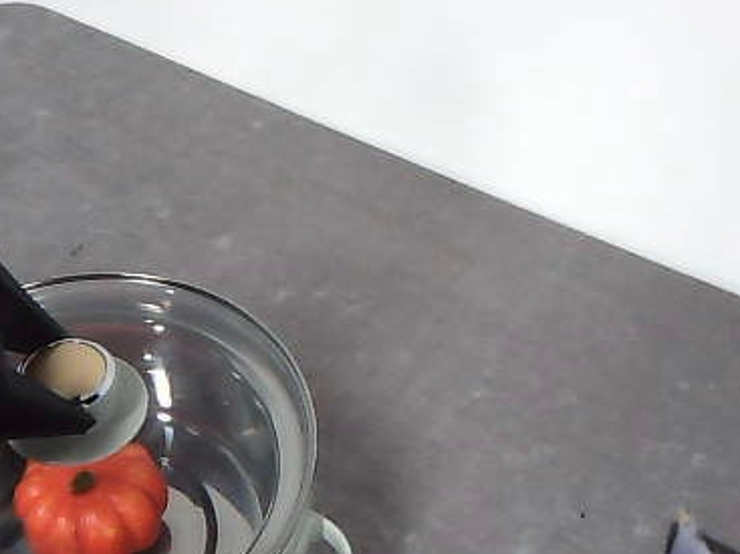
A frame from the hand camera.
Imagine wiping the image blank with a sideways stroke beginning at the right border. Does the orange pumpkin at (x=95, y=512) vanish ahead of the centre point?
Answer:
no
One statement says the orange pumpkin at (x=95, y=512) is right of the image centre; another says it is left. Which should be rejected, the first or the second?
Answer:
the first
